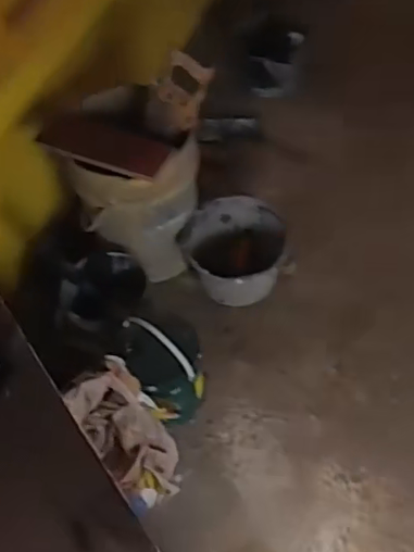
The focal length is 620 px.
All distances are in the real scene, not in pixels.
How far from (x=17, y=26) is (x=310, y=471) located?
1053 millimetres

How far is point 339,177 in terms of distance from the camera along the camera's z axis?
145.5 cm

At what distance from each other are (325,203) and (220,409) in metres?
0.55

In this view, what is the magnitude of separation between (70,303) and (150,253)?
23.0 centimetres

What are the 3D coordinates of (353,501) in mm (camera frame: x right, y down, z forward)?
(315, 486, 1293)

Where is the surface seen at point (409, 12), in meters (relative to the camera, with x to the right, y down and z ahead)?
(0.857, -1.110, 2.647)

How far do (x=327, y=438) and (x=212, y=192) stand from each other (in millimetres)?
859

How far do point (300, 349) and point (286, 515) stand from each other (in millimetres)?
410

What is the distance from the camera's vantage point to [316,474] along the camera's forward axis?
133.8cm

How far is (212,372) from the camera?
1.49m

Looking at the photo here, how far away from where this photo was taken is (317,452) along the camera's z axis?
136.8 cm

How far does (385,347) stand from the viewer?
1448mm

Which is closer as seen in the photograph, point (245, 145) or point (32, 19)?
point (32, 19)

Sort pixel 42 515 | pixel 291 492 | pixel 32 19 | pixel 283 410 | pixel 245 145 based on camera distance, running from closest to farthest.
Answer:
1. pixel 42 515
2. pixel 32 19
3. pixel 291 492
4. pixel 283 410
5. pixel 245 145

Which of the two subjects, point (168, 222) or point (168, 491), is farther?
point (168, 222)

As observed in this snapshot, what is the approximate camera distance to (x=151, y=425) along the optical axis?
4.163 ft

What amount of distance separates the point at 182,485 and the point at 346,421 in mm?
400

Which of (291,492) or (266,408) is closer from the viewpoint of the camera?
(291,492)

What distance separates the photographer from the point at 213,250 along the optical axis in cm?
161.4

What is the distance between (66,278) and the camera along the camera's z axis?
1508 mm

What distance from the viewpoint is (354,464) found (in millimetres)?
1343

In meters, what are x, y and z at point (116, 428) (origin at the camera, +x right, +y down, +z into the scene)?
(-0.170, 0.291, 1.176)

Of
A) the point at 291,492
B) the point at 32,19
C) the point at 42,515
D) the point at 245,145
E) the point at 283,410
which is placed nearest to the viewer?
the point at 42,515
